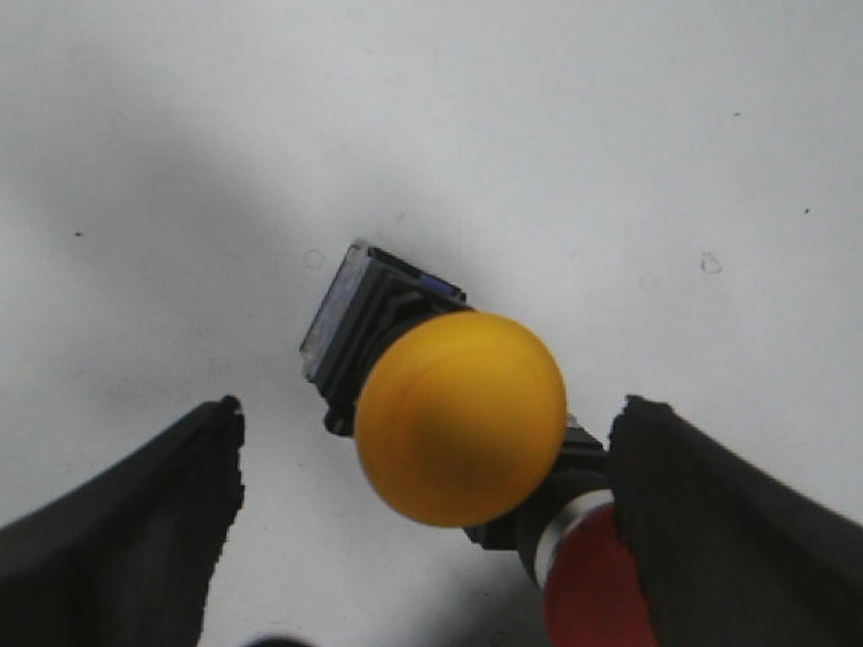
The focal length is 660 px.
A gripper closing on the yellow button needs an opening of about thirty-eight millimetres.
